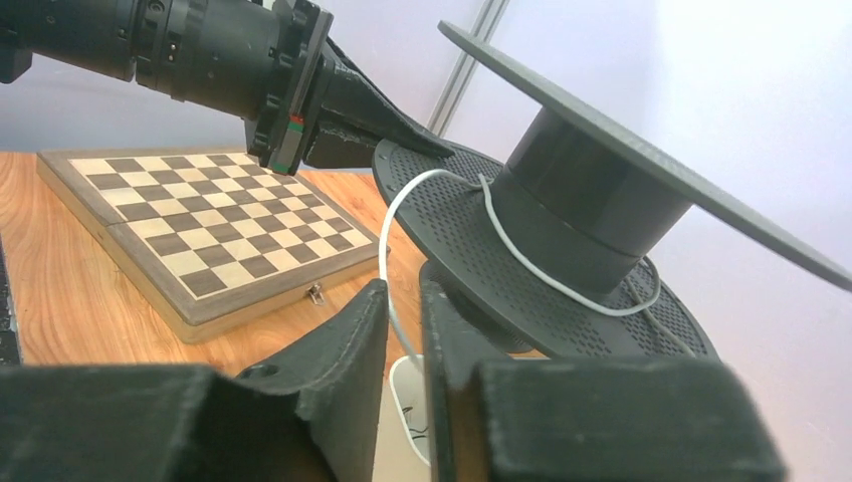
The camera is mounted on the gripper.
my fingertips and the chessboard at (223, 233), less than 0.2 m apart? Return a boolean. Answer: False
